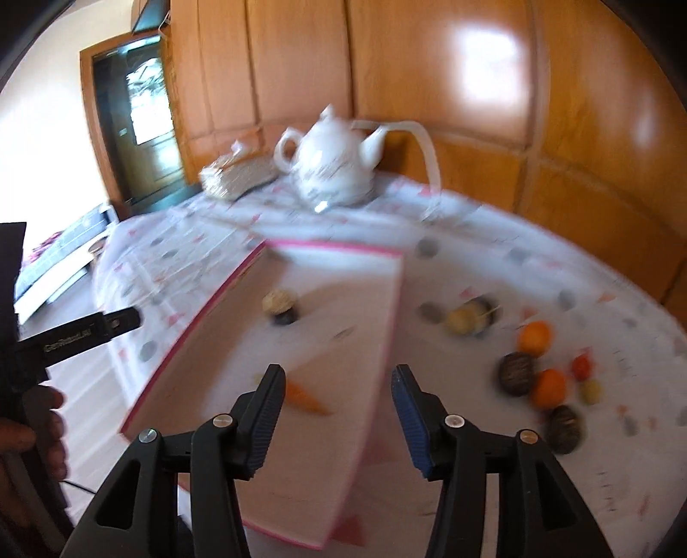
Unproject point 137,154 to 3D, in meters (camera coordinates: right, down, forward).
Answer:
(-2.944, -2.129, 2.590)

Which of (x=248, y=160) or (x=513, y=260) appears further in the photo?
(x=248, y=160)

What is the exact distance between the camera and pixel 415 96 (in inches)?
14.90

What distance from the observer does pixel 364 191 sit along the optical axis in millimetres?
477

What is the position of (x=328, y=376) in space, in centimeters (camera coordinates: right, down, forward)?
(-0.8, 6.6, 22.0)

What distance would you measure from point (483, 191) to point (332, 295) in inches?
14.23

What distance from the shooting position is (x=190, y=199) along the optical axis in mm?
668

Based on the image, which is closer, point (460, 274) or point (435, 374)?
point (435, 374)

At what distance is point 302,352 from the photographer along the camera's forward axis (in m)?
0.24

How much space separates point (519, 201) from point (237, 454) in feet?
1.71

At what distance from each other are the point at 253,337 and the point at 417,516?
0.716 feet

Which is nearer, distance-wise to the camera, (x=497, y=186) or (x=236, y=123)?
(x=497, y=186)

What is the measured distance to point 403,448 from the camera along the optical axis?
0.17m

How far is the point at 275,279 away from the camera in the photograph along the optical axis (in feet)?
1.06

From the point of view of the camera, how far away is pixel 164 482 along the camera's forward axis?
0.05 m

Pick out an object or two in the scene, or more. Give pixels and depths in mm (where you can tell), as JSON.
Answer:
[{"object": "dark round fruit", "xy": [518, 372], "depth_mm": 182}, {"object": "orange carrot", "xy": [306, 398], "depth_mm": 197}, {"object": "white kettle", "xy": [333, 165], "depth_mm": 422}, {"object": "pink-edged tray", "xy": [385, 341]}]

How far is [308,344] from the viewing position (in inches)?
9.71

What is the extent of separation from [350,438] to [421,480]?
0.207 ft
